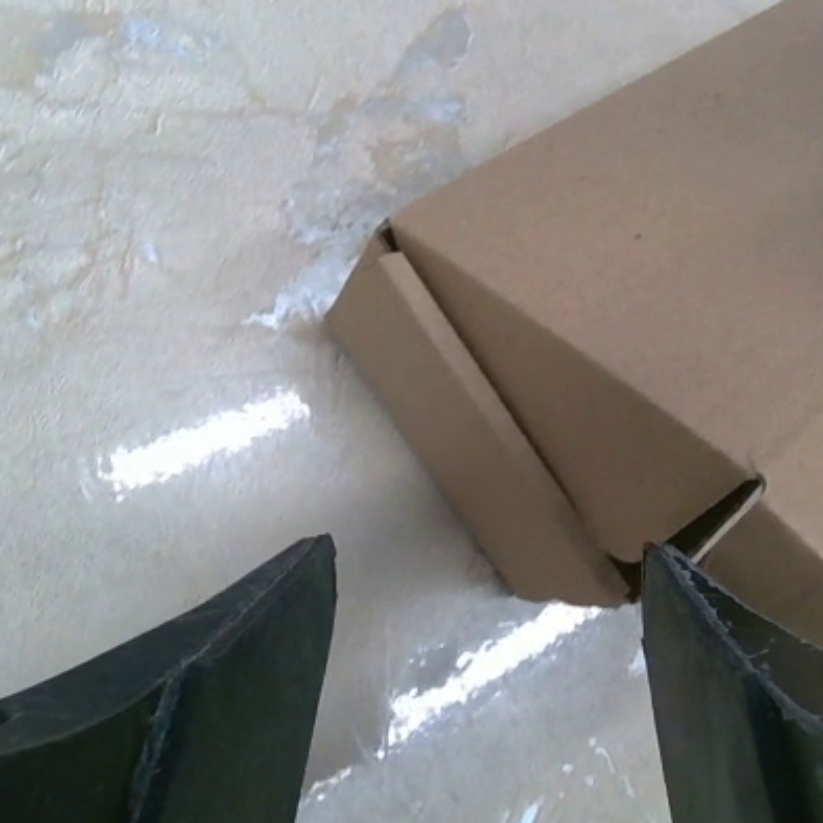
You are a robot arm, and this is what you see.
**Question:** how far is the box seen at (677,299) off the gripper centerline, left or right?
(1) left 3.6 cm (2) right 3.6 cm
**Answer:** 2

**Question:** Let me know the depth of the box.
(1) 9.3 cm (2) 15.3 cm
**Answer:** 2

